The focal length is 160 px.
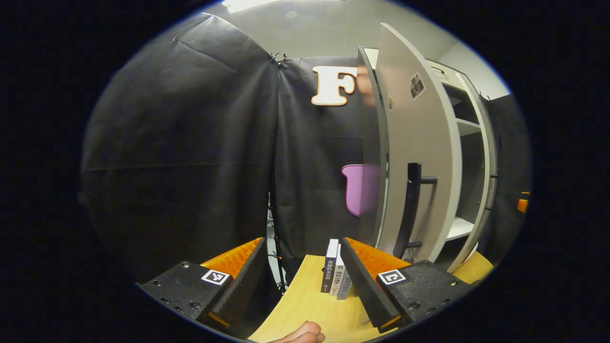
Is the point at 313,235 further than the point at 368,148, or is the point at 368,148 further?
the point at 313,235

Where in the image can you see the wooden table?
(305, 305)

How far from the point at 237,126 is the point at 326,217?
598 millimetres

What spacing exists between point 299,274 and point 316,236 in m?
0.246

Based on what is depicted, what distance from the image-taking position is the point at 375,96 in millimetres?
315

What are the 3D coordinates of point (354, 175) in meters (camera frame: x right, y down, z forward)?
(0.225, 0.008, 0.664)

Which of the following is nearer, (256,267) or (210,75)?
(256,267)

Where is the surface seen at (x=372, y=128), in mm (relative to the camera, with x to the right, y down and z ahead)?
(198, -152, 399)

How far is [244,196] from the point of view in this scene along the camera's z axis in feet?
1.585

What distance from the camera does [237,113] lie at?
0.427 m

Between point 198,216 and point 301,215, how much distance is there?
50.4 centimetres

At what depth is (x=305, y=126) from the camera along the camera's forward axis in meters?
0.687

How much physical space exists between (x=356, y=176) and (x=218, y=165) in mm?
553

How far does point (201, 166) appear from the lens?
0.324 m

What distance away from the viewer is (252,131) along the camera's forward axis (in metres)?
0.510

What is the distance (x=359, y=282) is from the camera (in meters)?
0.076

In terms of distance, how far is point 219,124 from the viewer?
364 mm

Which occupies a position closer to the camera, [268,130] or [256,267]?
[256,267]
